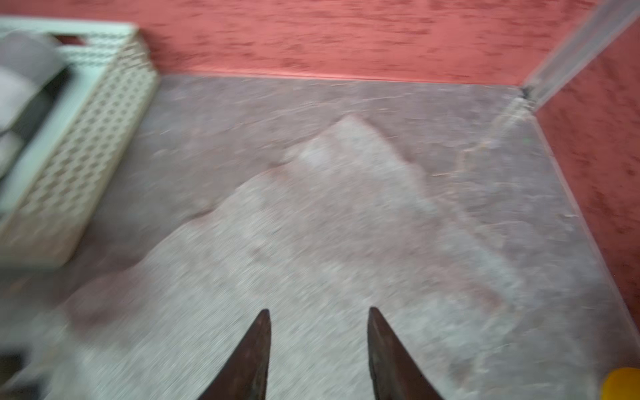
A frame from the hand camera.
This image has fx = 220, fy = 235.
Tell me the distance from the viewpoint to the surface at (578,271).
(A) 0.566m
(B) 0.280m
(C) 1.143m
B
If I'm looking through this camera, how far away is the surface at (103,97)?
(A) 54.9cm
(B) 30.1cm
B
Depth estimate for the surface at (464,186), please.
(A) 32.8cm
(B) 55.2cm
A
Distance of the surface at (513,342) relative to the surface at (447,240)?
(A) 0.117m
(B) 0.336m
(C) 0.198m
A
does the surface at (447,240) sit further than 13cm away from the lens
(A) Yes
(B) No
A
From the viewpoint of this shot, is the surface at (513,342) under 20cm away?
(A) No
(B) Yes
A
